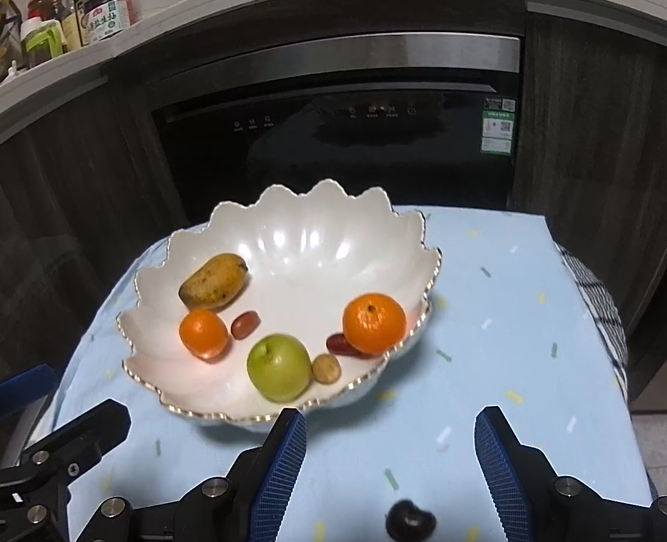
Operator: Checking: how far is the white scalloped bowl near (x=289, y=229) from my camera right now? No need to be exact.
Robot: ~41 cm
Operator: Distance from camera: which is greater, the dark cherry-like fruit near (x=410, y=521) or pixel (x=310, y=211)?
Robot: pixel (x=310, y=211)
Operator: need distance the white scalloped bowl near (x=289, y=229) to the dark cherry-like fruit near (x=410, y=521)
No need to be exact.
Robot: ~31 cm
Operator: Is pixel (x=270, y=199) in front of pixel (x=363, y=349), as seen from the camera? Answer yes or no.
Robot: no
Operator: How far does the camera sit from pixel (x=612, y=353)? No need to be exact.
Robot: ~25 cm
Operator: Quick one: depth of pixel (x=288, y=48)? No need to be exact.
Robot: ~45 cm
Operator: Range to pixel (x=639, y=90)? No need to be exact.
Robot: ~33 cm
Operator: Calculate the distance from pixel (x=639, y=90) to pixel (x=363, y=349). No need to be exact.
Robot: ~50 cm
